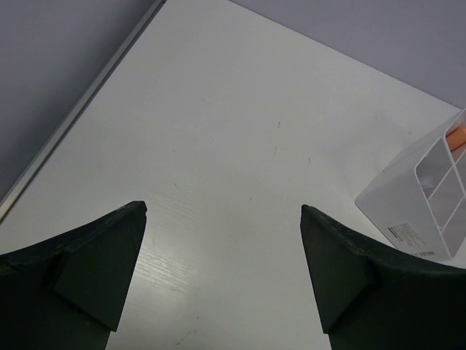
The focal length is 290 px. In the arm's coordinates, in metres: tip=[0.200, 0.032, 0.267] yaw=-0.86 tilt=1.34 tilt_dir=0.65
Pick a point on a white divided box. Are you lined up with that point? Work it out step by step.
White divided box: pixel (415, 202)
Going straight down, the gripper lands at: (178, 273)
Offset right in the picture ~ 0.307 m
Offset up in the picture ~ 0.092 m
Picture right, in the arm's axes = (cos(yaw), sin(yaw)) = (cos(-0.86), sin(-0.86)) = (0.652, -0.758)
Picture up, in the arm's axes = (-sin(yaw), cos(yaw)) = (0.758, 0.652)
Move = offset right * picture right + offset up * picture up = 0.307 * (0.652, -0.758) + 0.092 * (0.758, 0.652) = (0.270, -0.173) m
Goal = tip + move = (0.200, 0.032) + (0.270, -0.173) = (0.470, -0.141) m
Distance to move = sqrt(0.270**2 + (-0.173)**2) = 0.321 m
Lined up (within 0.02 m)? 0.321 >= 0.02, so no
